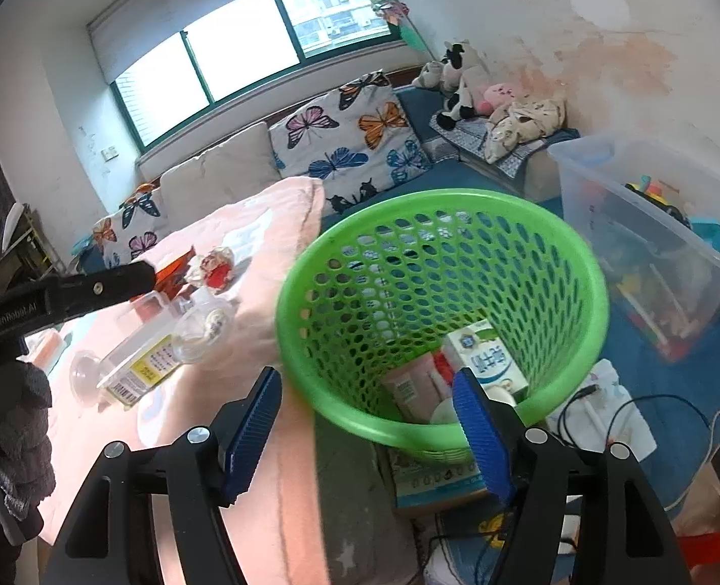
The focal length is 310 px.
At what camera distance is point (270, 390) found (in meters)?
0.106

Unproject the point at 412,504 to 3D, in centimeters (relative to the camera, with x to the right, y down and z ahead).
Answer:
(6.2, 25.7, 31.2)

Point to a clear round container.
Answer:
[200, 330]

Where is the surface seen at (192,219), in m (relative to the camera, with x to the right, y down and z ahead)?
(-0.731, -0.316, 1.192)

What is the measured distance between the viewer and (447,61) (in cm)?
103.2

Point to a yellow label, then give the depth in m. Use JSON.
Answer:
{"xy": [140, 365], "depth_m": 0.236}

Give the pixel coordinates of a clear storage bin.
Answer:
(653, 239)

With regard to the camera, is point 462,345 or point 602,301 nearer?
point 602,301

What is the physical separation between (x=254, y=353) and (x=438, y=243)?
23.4 cm

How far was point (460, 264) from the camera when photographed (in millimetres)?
361

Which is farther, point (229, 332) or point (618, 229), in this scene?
point (618, 229)

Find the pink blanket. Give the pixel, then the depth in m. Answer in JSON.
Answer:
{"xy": [273, 229], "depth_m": 0.419}

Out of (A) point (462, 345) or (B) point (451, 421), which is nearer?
(B) point (451, 421)

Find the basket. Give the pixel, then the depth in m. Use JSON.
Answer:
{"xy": [445, 315], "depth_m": 0.418}

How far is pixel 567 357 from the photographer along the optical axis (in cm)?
17.3

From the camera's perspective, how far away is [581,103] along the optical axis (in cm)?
58.6

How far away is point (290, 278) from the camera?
0.913 ft

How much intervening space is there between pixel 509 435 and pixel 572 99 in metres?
0.992

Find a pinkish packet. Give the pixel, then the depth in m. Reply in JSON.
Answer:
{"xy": [407, 386], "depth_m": 0.383}

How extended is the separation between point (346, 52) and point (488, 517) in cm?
227.1

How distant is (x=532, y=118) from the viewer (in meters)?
0.674

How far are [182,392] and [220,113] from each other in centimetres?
203.5

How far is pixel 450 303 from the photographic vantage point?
1.325 feet
